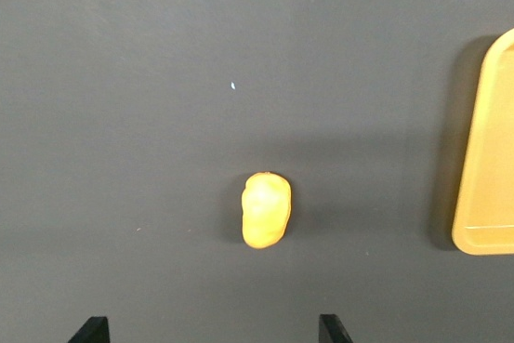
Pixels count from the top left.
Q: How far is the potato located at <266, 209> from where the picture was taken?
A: I'd say 40.7 centimeters.
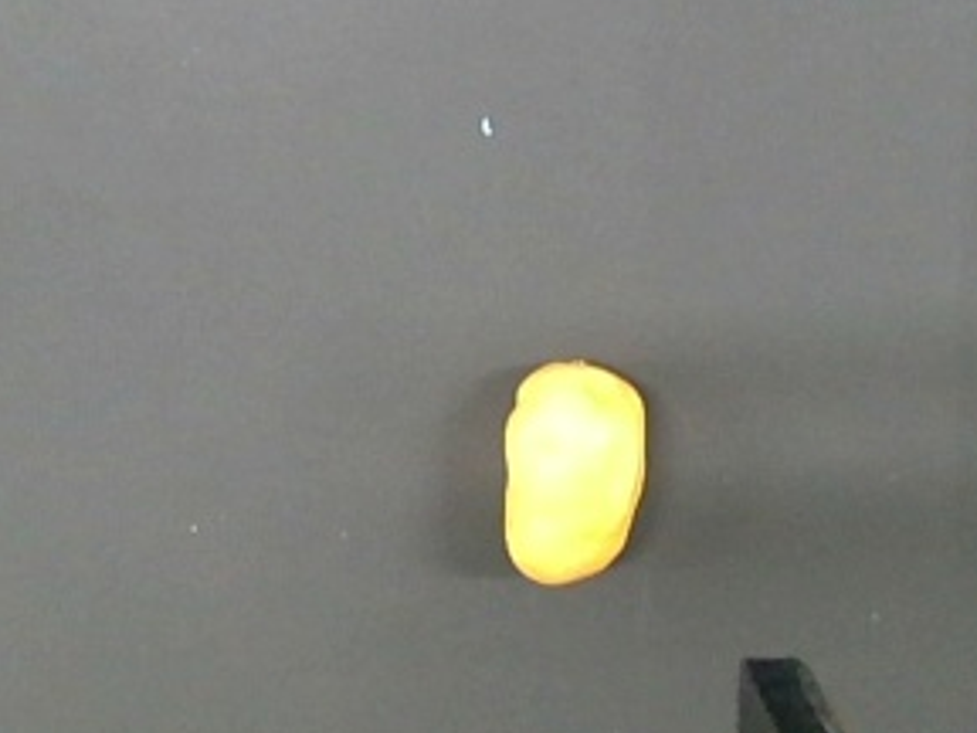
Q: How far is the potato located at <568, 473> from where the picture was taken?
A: I'd say 52.8 centimeters.
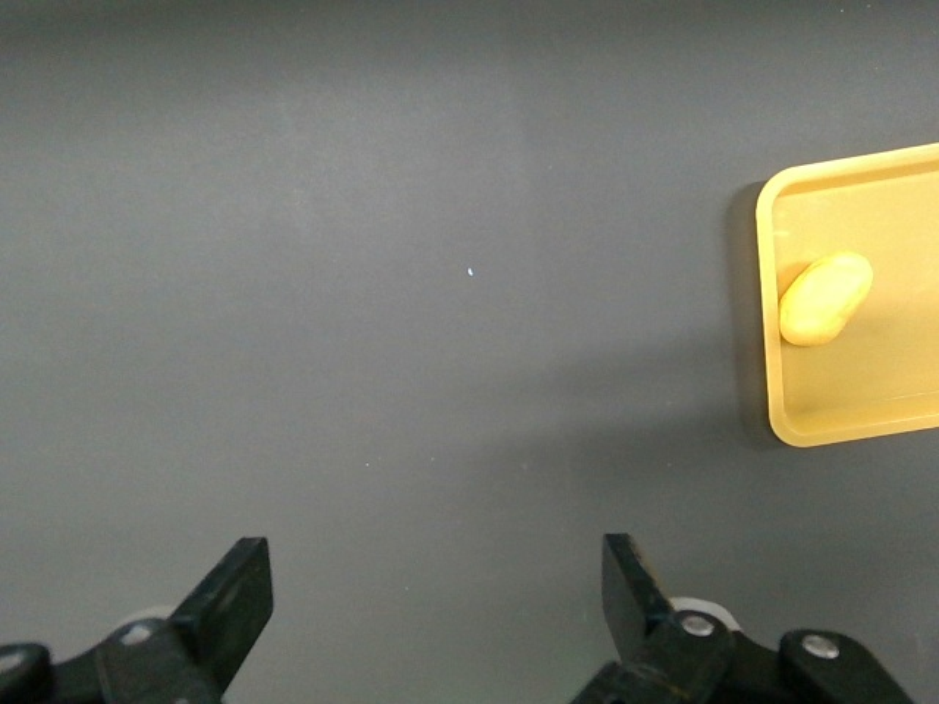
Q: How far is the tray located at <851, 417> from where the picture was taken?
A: I'd say 55.3 centimeters.
